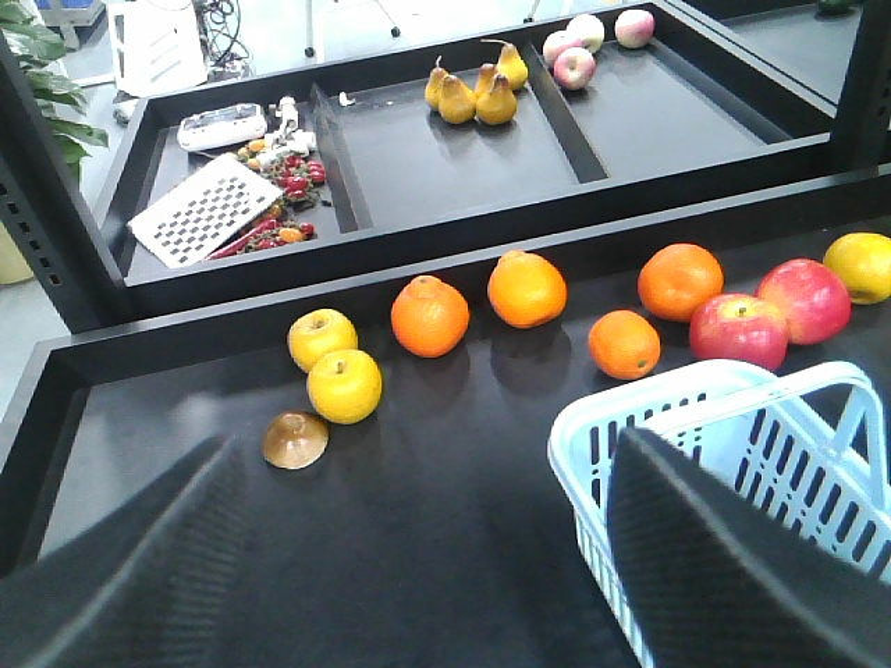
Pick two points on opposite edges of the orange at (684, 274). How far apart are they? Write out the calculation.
Actual span ≈ 9.1 cm
Edge pixels: (647, 309), (709, 253)
Span in the image = √((709 − 647)² + (309 − 253)²) = 84 px
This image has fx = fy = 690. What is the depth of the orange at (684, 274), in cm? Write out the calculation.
Distance from the camera = focal length × actual span ÷ span in the image = 690 × 9.1 ÷ 84 = 74.8 cm
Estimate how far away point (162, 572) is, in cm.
8.0
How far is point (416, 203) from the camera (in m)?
1.110
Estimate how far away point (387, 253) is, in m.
0.943
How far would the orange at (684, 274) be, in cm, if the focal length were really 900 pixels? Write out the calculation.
Distance from the camera = focal length × actual span ÷ span in the image = 900 × 9.1 ÷ 84 = 97.5 cm
